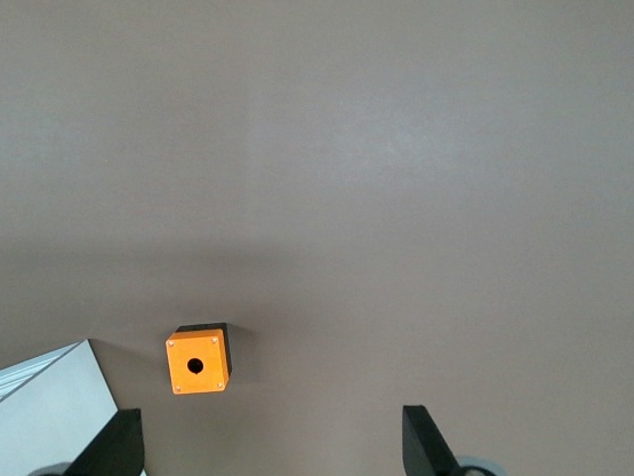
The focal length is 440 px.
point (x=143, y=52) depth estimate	594 millimetres.
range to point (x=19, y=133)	603 millimetres.
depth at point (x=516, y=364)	652 millimetres.
